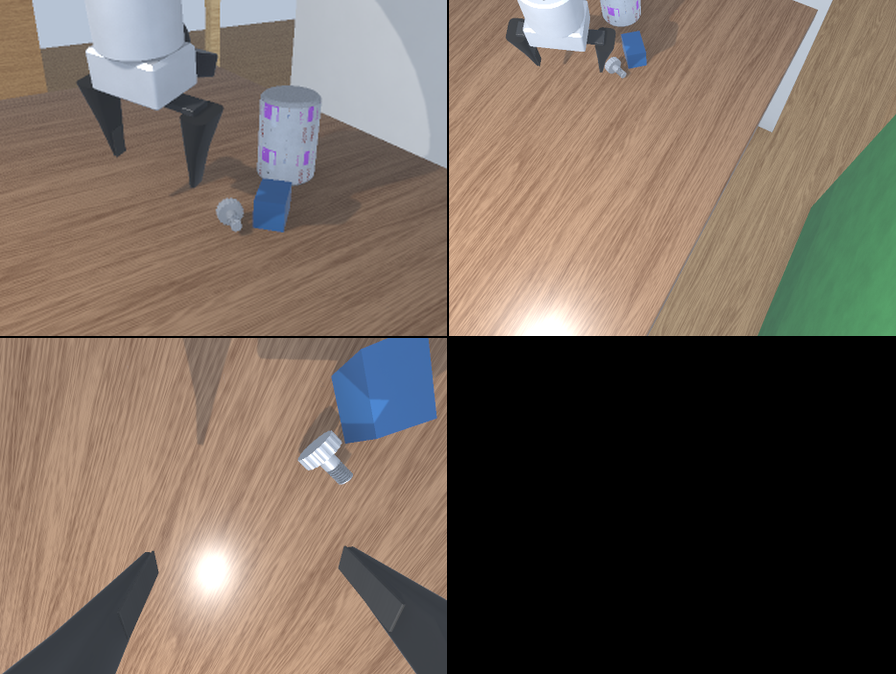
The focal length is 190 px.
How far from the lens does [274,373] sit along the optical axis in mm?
138

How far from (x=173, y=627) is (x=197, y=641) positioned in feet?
0.10

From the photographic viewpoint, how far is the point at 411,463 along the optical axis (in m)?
0.14

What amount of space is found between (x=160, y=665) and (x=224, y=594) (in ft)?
0.41

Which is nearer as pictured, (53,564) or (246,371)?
(246,371)

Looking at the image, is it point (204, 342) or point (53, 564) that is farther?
point (53, 564)

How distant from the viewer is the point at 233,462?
0.16m

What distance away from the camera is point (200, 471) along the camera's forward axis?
160 millimetres

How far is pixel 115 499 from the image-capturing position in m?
0.17

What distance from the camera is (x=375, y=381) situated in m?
0.10

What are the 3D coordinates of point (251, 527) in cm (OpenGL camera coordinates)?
(2.5, -1.9, -16.9)

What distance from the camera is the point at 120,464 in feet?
0.54

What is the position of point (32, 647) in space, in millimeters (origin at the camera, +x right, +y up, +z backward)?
(-230, -170, -228)

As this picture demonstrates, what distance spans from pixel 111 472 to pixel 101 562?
93 millimetres

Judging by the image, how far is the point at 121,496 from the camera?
0.563 feet

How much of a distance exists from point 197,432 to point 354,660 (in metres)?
0.28

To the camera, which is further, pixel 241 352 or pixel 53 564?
pixel 53 564

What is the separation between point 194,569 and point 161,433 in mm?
129

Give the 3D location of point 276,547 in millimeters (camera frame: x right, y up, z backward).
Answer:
(49, -38, -171)

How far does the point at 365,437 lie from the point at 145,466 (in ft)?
0.55

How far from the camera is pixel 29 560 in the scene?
7.75 inches
